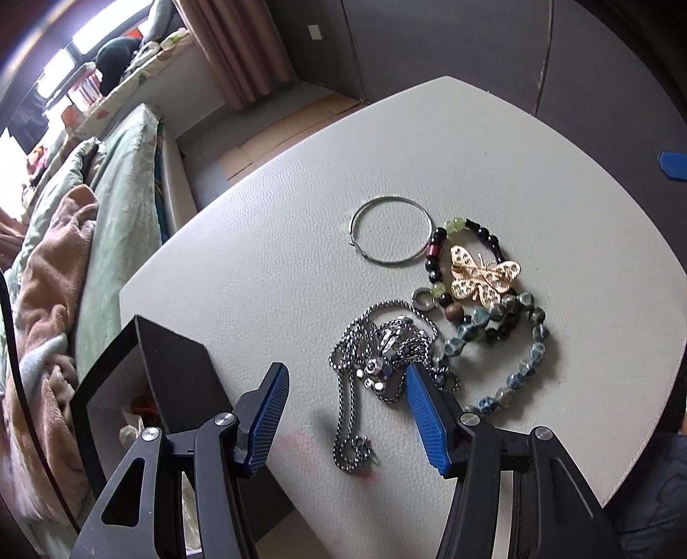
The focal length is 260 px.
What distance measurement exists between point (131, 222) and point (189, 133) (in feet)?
4.379

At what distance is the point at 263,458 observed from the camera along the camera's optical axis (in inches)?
2.89

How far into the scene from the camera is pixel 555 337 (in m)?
0.110

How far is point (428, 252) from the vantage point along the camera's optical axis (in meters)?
0.140

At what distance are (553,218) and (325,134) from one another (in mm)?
199

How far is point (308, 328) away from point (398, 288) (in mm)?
53

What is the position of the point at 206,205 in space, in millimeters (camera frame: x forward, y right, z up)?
(897, -553, 372)

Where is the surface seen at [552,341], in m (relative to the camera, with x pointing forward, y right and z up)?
(0.110, 0.112, -0.023)

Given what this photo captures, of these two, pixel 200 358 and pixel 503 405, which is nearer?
pixel 503 405

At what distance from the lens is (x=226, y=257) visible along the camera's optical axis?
17.5 cm

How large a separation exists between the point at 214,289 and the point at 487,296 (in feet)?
0.560

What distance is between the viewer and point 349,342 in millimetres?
134

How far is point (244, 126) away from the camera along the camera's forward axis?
1.087 metres

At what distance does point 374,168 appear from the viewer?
17.6 centimetres

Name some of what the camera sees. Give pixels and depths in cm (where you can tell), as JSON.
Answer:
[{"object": "thin silver hoop", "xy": [390, 235]}, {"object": "silver chain necklace", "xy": [378, 361]}, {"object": "gold butterfly", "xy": [482, 275], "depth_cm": 12.8}, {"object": "black open box", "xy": [171, 387], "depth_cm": 9.5}, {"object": "white table", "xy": [493, 142], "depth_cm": 16.4}, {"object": "pink blanket", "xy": [56, 240]}]

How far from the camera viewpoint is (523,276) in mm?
127

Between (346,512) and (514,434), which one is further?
(346,512)

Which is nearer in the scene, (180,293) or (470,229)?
(470,229)
